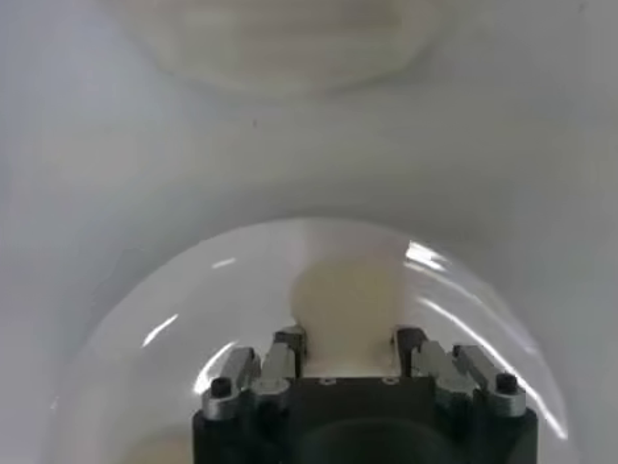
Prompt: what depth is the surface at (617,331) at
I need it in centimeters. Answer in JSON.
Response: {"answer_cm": 28.0}

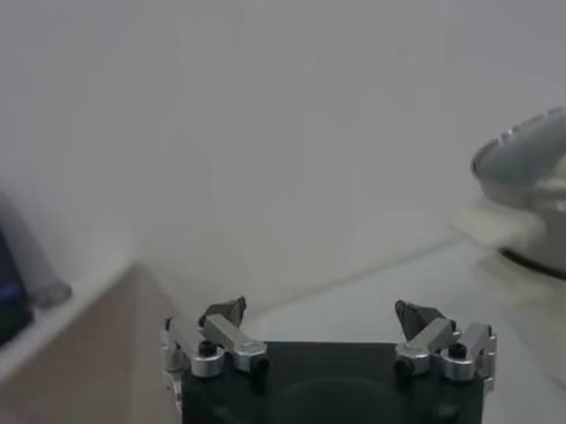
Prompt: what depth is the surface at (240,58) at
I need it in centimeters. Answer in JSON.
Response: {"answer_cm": 66.3}

